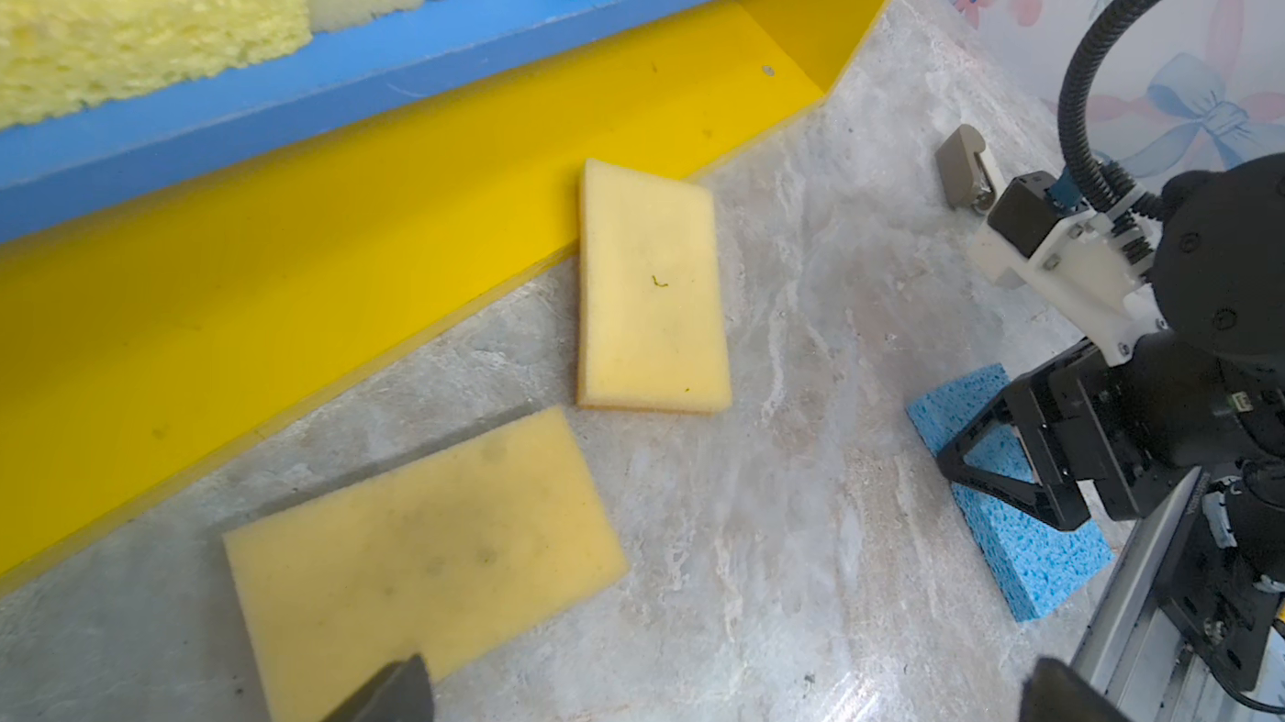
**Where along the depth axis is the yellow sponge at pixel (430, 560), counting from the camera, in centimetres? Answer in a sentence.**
The yellow sponge at pixel (430, 560) is at a depth of 21.5 centimetres.

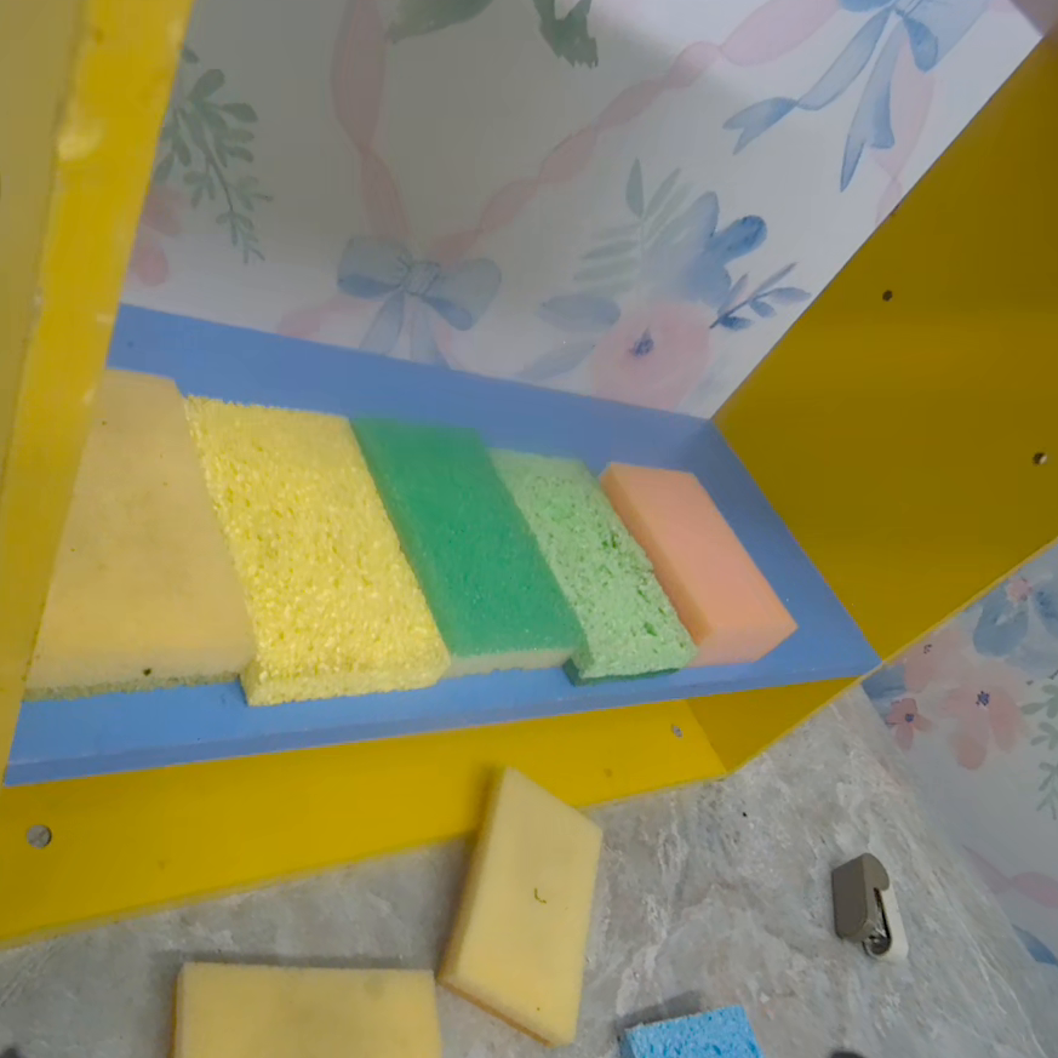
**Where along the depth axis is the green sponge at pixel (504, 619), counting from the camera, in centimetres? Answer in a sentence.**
The green sponge at pixel (504, 619) is at a depth of 31.6 centimetres.

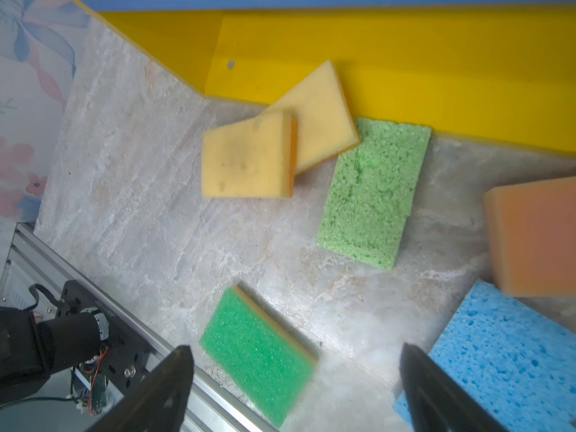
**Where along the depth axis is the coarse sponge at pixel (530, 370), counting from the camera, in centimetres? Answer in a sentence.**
The coarse sponge at pixel (530, 370) is at a depth of 16.0 centimetres.

